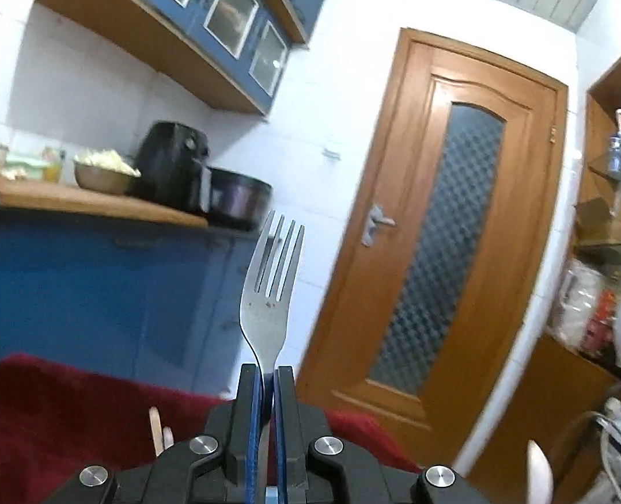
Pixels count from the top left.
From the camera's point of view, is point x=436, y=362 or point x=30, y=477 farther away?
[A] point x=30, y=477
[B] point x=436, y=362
B
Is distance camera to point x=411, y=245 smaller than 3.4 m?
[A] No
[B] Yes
B
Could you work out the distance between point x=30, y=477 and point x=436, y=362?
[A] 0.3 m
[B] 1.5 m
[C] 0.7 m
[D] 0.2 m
B
